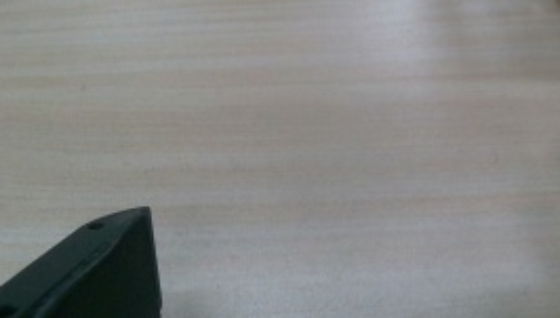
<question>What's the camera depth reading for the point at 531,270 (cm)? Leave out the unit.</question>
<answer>11.2</answer>
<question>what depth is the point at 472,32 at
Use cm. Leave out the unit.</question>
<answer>16.8</answer>
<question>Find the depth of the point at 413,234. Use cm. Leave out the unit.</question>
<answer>11.9</answer>
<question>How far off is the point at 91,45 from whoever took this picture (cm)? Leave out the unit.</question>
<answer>16.5</answer>
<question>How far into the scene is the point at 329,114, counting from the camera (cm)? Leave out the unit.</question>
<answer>14.5</answer>
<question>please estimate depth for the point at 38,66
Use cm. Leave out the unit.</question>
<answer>15.9</answer>
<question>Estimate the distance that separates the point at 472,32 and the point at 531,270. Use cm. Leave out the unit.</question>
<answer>9.5</answer>
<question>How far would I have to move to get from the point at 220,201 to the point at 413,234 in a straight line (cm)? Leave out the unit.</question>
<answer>5.4</answer>
